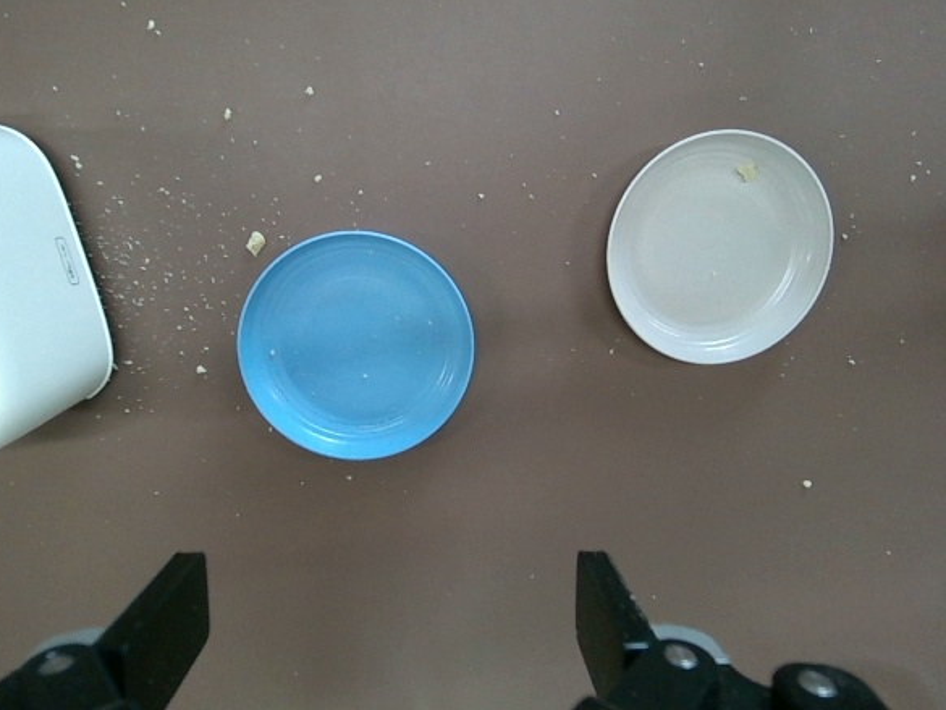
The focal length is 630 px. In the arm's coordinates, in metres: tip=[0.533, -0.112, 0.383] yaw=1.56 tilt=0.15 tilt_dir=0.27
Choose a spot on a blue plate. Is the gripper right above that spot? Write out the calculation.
Blue plate: at (354, 329)
Where the gripper would land: (402, 298)
Offset right in the image ≈ -0.042 m
Offset up in the image ≈ -0.025 m
Image right, in the arm's axes = (cos(yaw), sin(yaw)) = (cos(1.56), sin(1.56)) = (0.011, 1.000)
Image up, in the arm's axes = (-sin(yaw), cos(yaw)) = (-1.000, 0.011)
Move = offset right * image right + offset up * image up = -0.042 * (0.011, 1.000) + (-0.025) * (-1.000, 0.011) = (0.025, -0.042) m
New position = tip + move = (0.533, -0.112) + (0.025, -0.042) = (0.558, -0.154) m
Distance to move = sqrt(0.025^2 + (-0.042)^2) = 0.049 m
Lined up (within 0.02 m)? 0.049 >= 0.02, so no
